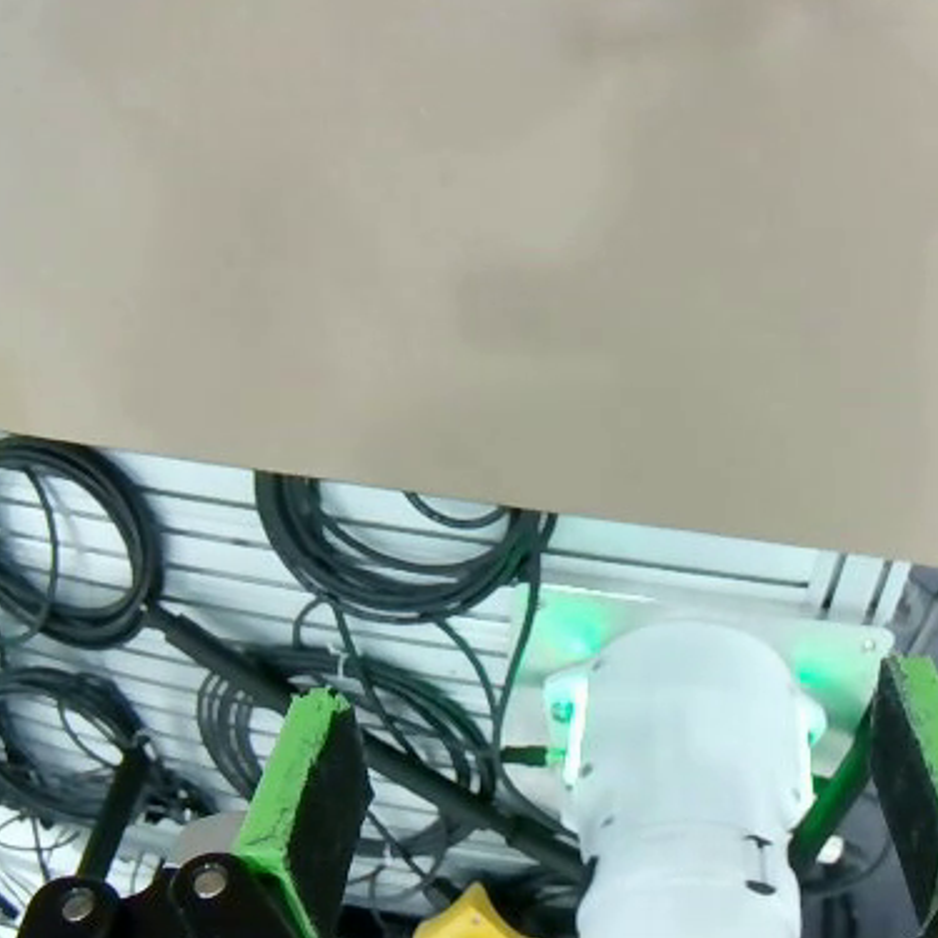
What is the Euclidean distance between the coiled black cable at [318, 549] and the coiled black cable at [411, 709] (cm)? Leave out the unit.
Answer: 13.9
